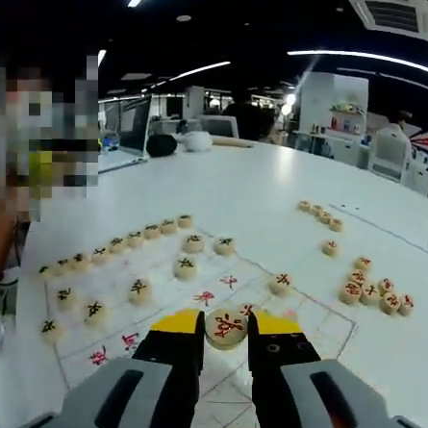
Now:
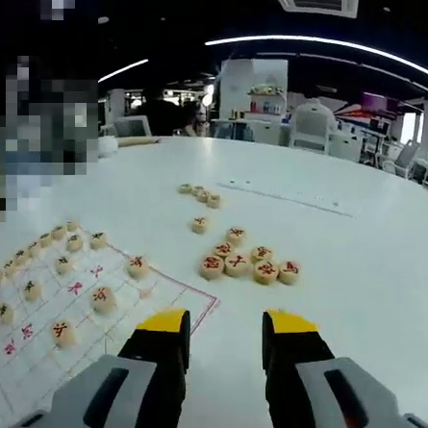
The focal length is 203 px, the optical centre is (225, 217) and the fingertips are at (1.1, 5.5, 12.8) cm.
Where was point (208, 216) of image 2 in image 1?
[336, 240]
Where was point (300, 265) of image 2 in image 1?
[413, 300]
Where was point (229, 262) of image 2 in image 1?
[365, 290]
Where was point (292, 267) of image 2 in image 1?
[409, 301]
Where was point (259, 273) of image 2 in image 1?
[388, 304]
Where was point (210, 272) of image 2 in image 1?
[351, 298]
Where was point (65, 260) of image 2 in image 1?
[190, 263]
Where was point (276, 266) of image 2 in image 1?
[398, 299]
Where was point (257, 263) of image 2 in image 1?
[385, 294]
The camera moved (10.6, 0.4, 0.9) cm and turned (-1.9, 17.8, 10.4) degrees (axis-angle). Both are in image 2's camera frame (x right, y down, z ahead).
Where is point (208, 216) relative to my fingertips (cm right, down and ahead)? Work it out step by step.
Match in image 1: (336, 240)
Lens distortion: too large to triangulate
Depth by eye ≈ 32.2 cm
Right of the camera = (x - centre x) · depth / focal length = (208 - 225) · 32.2 / 203 = -2.7 cm
Down from the camera = (y - centre y) · depth / focal length = (216 - 217) · 32.2 / 203 = -0.2 cm
Offset = (right, down, depth) - fingertips = (-2.7, -0.2, 32.2) - (1.1, 5.5, 12.8) = (-3.8, -5.7, 19.4) cm
Would closing now pinch that exact spot? no
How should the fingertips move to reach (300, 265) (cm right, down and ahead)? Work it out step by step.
Match in image 1: (413, 300)
Lens distortion: too large to triangulate
Depth by eye ≈ 22.6 cm
Right of the camera ≈ 9.0 cm
Down from the camera ≈ 5.8 cm
Offset = (right, down, depth) - fingertips = (9.0, 5.8, 22.6) - (1.1, 5.5, 12.8) = (7.9, 0.3, 9.8) cm
Would closing now pinch that exact spot? no
